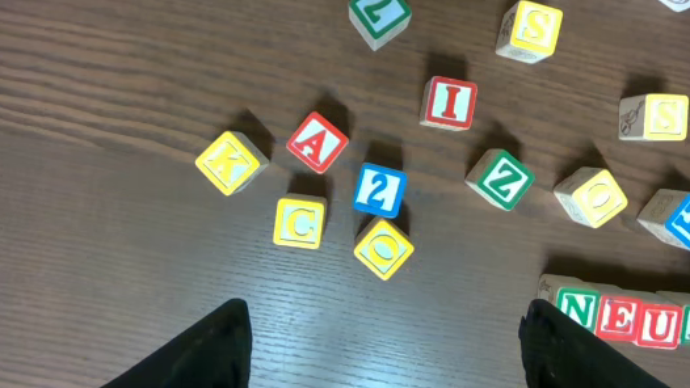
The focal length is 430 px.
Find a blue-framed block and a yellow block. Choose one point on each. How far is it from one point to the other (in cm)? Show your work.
Blue-framed block: at (373, 207), depth ≈ 27.3 cm
Yellow block: at (385, 249), depth ≈ 27.6 cm
Difference in the image plane ≈ 2.8 cm
Depth difference = 27.6 − 27.3 = 0.3 cm
Total distance = √(difference in the image plane² + depth difference²) = √(2.8² + 0.3²) = 2.8 cm
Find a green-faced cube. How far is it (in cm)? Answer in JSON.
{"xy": [378, 9], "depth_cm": 26.7}
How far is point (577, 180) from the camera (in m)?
0.292
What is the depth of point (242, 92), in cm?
29.4
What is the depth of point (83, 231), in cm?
29.3
